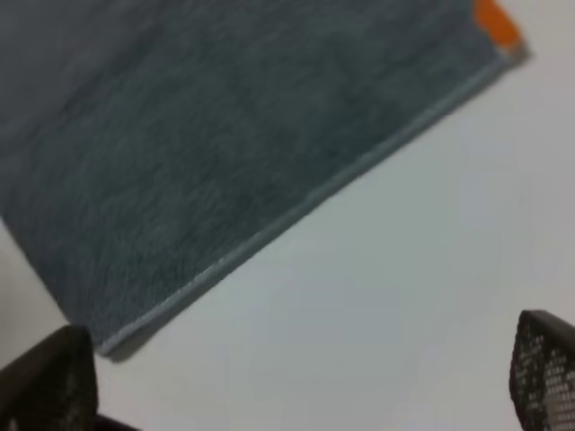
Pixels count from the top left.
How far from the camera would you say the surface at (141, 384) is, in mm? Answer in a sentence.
The range from the camera to the surface at (141, 384) is 333 millimetres.
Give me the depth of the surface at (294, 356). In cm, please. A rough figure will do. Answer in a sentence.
From where the picture was taken, the surface at (294, 356) is about 33 centimetres away.
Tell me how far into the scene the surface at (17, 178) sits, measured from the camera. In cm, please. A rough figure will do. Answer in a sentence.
Seen from the camera, the surface at (17, 178) lies at a depth of 37 centimetres.
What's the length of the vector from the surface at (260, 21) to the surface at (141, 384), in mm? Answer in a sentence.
The surface at (260, 21) and the surface at (141, 384) sit about 247 millimetres from each other.
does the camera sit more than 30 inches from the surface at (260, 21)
no
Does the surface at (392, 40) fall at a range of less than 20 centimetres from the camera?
no
